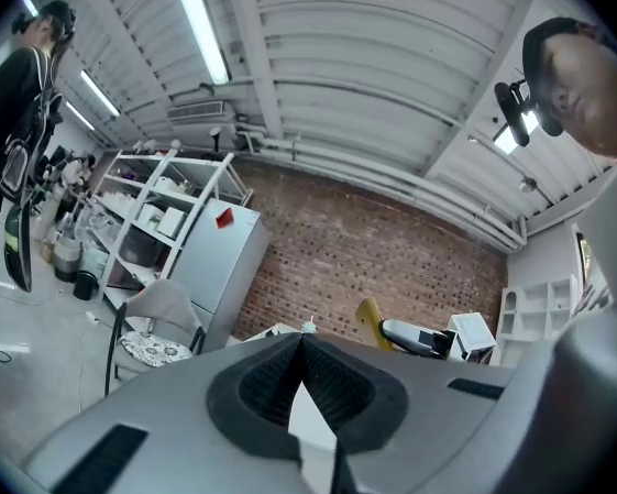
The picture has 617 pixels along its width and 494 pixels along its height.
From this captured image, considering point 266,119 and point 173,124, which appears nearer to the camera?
point 266,119

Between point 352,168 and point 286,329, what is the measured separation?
1.89 metres

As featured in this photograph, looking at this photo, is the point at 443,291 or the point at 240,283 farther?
the point at 443,291

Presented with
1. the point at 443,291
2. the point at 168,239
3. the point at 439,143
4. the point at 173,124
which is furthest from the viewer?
the point at 173,124

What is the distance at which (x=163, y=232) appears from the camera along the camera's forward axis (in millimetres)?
1293

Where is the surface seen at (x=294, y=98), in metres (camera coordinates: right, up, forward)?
(-0.148, 1.755, 1.592)

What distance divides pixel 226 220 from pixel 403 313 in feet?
6.71

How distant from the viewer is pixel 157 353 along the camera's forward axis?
0.61m

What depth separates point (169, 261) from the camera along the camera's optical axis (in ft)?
3.85

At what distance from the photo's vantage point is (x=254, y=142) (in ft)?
6.67

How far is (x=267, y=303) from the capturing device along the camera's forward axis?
1.73 metres

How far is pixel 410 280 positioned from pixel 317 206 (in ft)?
4.73

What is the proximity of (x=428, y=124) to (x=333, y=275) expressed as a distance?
76.85 inches

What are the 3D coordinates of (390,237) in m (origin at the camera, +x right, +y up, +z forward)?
(1.011, 0.125, 1.938)

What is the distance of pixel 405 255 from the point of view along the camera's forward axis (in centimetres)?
186.7

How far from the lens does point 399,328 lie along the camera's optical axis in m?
0.22

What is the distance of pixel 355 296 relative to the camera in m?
1.74

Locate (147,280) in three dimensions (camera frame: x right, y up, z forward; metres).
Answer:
(-1.420, -0.285, 1.099)

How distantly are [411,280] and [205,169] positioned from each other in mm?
2680

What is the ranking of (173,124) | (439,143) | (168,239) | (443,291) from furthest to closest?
(173,124), (443,291), (439,143), (168,239)

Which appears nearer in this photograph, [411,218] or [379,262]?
[379,262]

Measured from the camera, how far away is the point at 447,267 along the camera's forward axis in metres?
1.81

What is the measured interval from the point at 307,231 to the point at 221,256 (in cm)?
104.3
